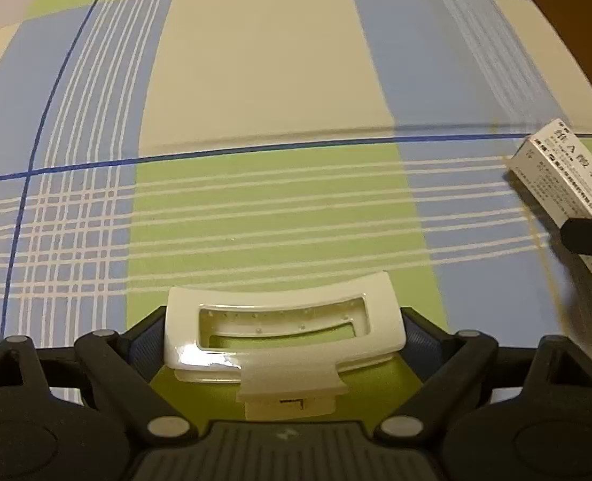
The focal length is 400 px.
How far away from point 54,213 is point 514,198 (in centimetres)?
25.9

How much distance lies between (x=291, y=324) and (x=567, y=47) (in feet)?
1.162

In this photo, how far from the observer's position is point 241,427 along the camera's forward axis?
0.063 metres

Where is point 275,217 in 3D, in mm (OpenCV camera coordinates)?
(-10, -11, 195)

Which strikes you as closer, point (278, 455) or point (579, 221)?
point (278, 455)

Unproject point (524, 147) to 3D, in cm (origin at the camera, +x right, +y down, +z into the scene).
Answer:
(12.3, -4.8, 18.4)

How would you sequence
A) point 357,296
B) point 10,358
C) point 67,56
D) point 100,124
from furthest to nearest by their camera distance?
1. point 67,56
2. point 100,124
3. point 357,296
4. point 10,358

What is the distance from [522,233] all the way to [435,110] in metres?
0.092

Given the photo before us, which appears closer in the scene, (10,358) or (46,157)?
(10,358)

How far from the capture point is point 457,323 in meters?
0.177

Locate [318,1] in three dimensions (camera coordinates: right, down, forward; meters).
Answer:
(0.018, -0.183, 0.268)

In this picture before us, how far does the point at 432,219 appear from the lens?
0.199 metres

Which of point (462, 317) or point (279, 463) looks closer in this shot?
point (279, 463)

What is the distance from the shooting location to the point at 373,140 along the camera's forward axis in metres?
0.217

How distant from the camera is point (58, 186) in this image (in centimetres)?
19.5

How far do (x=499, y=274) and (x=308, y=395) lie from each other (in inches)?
4.87

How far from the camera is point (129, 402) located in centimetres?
6.8

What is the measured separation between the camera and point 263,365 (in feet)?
0.419

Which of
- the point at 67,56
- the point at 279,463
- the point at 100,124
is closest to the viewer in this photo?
the point at 279,463

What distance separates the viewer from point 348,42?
0.817 ft

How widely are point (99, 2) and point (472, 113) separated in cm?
30.5

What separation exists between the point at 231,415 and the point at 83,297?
0.090m

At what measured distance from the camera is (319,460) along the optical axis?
0.055m
